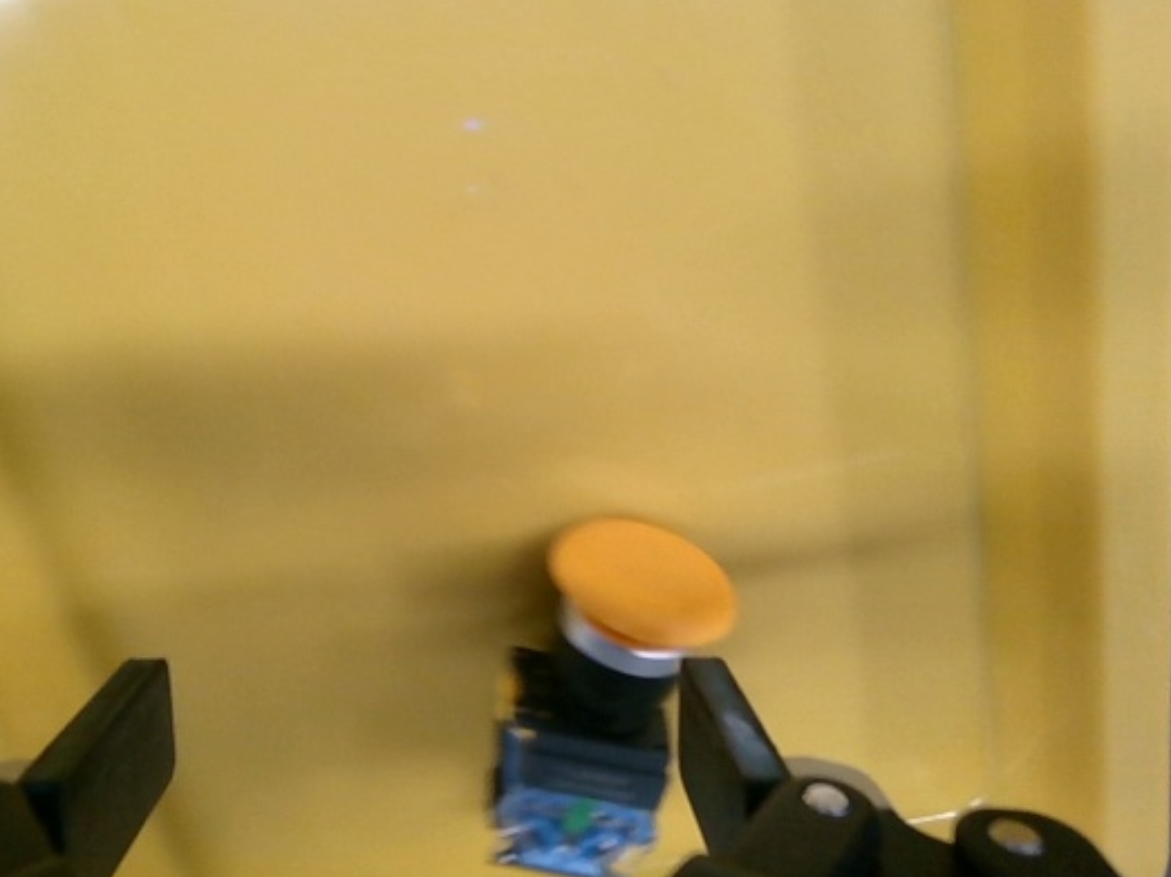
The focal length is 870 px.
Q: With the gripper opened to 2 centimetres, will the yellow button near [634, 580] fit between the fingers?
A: No
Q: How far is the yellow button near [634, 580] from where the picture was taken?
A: Roughly 0.186 metres
